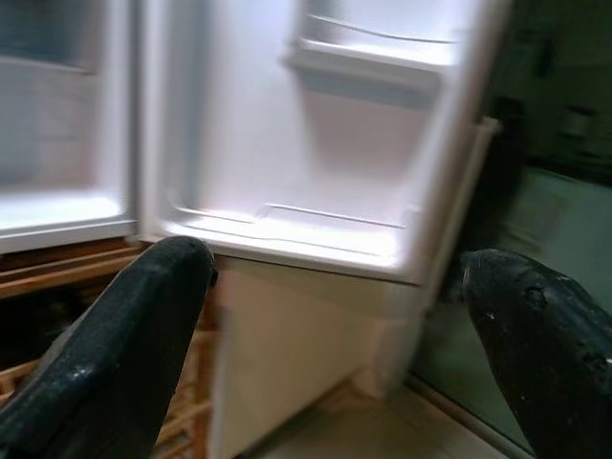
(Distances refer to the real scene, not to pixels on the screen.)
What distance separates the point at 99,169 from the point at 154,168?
188 mm

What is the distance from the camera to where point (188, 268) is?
86mm

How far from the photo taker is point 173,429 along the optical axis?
74.7 centimetres

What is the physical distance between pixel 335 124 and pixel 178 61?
0.193m

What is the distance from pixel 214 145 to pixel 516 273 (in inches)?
17.30

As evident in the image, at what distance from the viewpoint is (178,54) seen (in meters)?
0.437

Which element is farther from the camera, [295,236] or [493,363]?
[295,236]

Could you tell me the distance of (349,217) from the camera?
48.1cm

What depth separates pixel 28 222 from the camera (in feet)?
1.599

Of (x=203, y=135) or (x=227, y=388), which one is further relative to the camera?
(x=227, y=388)

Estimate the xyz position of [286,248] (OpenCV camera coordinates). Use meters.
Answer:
(-0.024, 0.026, 0.448)

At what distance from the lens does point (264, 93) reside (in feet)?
1.464

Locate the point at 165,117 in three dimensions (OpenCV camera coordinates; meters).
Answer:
(-0.162, -0.125, 0.445)

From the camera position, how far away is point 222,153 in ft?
1.563

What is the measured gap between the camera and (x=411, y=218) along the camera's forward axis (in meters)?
0.444

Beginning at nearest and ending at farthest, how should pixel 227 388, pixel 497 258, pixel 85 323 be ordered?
pixel 85 323
pixel 497 258
pixel 227 388

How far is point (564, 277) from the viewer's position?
0.074 m

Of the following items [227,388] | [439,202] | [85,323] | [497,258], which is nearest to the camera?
[85,323]

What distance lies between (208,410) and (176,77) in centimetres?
60.2

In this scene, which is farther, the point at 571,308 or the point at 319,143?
the point at 319,143

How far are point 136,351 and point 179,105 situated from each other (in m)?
0.434

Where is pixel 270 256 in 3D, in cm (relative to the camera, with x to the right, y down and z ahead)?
(-4.3, 3.6, 45.2)

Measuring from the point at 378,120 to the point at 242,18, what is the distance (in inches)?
7.37
